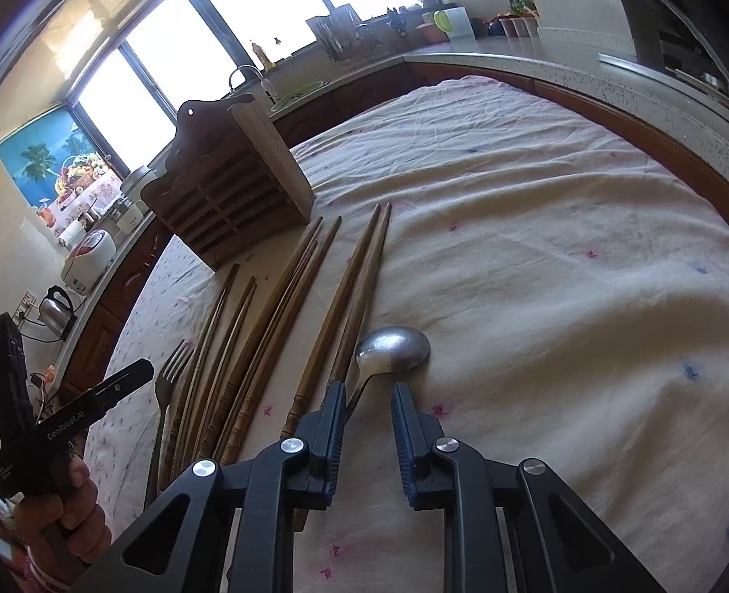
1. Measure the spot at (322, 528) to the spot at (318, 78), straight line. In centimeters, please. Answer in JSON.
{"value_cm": 188.4}
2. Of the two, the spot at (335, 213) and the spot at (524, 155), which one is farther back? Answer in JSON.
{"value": "spot at (335, 213)"}
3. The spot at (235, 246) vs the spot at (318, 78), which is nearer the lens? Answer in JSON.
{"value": "spot at (235, 246)"}
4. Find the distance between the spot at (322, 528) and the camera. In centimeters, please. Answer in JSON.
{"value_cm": 9.9}
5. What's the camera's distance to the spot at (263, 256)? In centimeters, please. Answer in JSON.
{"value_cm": 27.8}
